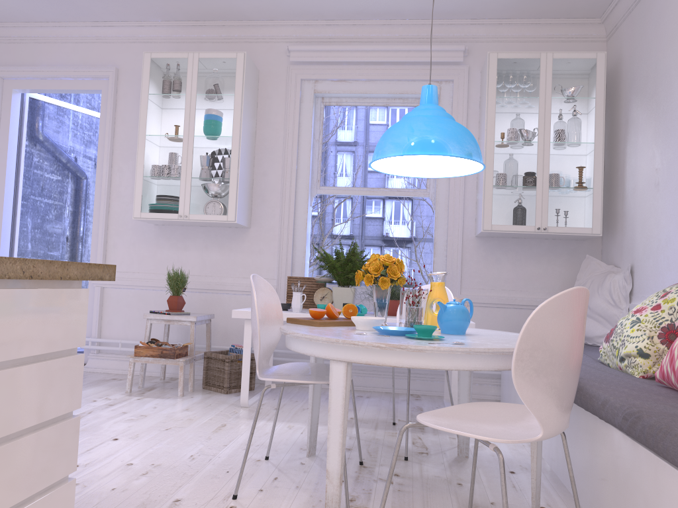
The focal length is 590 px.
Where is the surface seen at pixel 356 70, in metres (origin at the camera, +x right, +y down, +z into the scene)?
(0.14, -1.48, 4.74)

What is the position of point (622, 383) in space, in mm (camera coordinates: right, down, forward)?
(1111, 508, 2305)

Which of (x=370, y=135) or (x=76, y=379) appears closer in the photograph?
(x=76, y=379)

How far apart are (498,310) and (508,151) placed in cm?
121

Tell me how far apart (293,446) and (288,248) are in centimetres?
209

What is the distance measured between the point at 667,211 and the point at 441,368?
7.11 ft

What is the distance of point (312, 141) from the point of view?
4833 mm

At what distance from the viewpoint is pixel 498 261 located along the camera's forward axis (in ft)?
14.9

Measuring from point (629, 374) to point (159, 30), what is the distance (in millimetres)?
4396

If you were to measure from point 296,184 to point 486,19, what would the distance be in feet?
6.48

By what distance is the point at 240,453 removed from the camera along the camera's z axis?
109 inches

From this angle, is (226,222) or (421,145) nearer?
(421,145)

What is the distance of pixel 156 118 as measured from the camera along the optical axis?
4.51 metres

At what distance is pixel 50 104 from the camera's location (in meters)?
5.56

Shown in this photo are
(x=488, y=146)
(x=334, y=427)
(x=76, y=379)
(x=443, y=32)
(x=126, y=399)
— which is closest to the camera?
(x=76, y=379)

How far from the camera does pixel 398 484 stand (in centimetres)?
243

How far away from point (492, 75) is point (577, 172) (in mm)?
919

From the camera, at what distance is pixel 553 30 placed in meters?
4.57

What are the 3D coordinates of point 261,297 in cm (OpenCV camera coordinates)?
(-33, 19, 255)

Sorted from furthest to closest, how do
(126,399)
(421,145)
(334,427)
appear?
1. (126,399)
2. (421,145)
3. (334,427)

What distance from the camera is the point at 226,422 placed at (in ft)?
11.0

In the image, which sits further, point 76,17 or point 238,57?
point 76,17

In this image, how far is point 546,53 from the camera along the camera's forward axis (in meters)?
4.19
